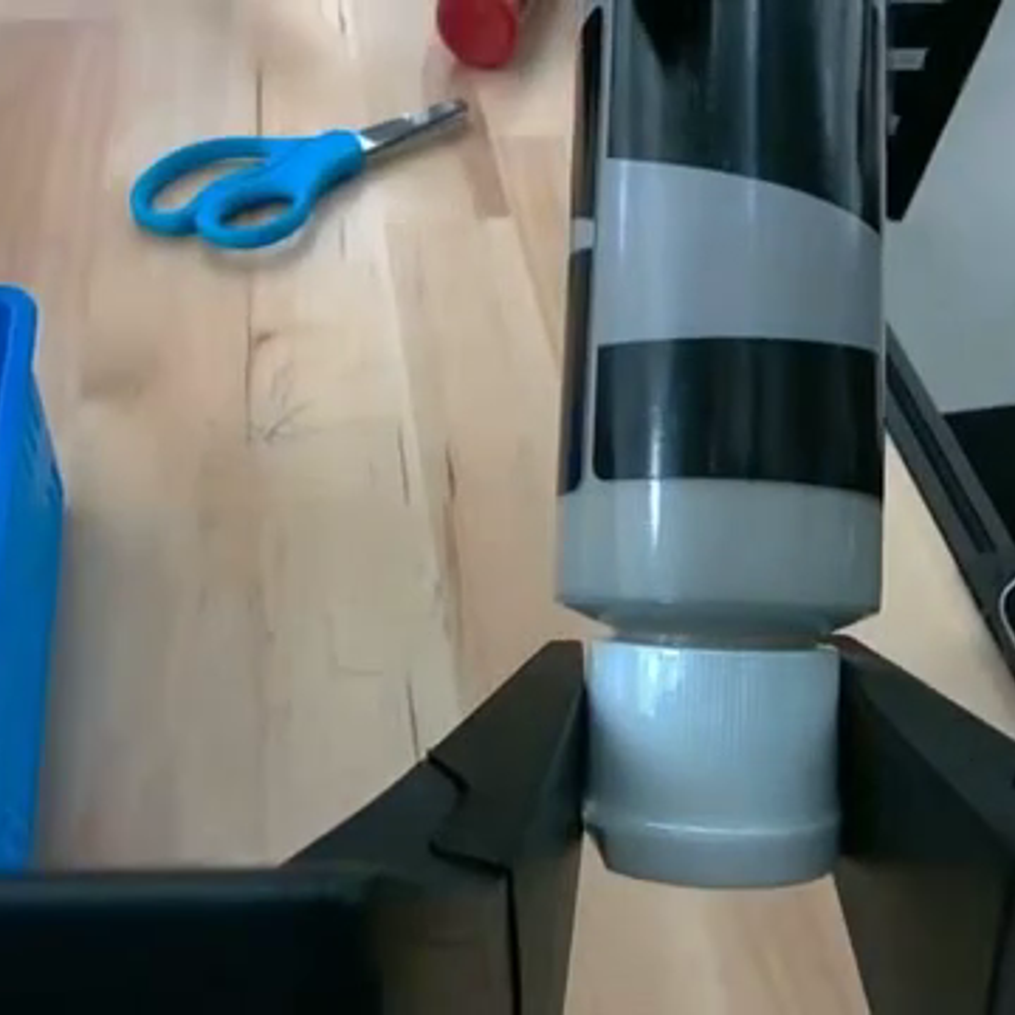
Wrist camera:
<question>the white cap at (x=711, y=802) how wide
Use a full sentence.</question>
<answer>The breadth of the white cap at (x=711, y=802) is about 2.3 centimeters.</answer>
